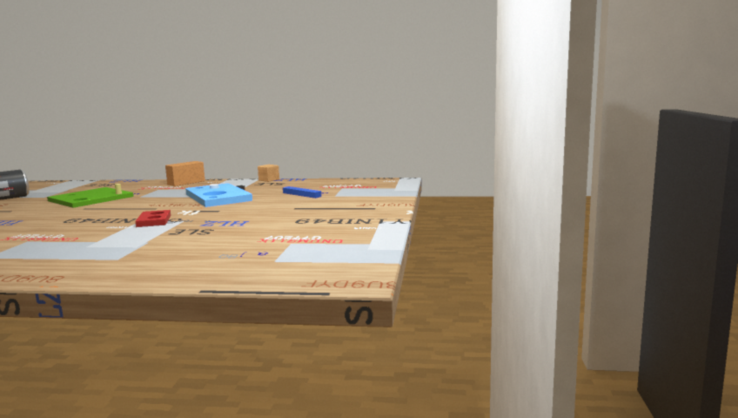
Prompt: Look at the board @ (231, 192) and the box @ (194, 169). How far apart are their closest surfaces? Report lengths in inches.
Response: 4.2 inches

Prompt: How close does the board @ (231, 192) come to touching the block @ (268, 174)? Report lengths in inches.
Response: 3.7 inches

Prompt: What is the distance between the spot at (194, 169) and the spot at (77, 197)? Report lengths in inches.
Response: 9.3 inches

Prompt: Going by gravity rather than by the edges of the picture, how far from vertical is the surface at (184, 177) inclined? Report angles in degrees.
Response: 0°

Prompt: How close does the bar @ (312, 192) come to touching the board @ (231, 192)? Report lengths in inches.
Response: 2.7 inches

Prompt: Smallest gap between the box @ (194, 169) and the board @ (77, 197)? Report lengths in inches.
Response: 4.1 inches

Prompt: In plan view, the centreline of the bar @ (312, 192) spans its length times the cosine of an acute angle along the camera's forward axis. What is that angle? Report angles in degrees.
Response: 50°

